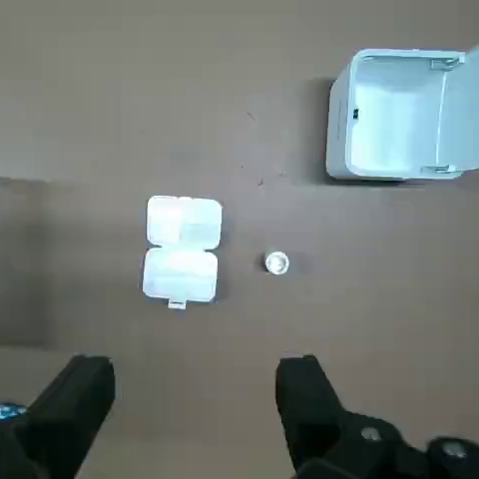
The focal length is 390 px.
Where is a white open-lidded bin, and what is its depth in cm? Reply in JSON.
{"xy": [415, 114], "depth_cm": 55.8}
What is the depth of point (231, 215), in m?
0.590
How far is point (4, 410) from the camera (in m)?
0.609
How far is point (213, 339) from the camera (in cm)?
61.4
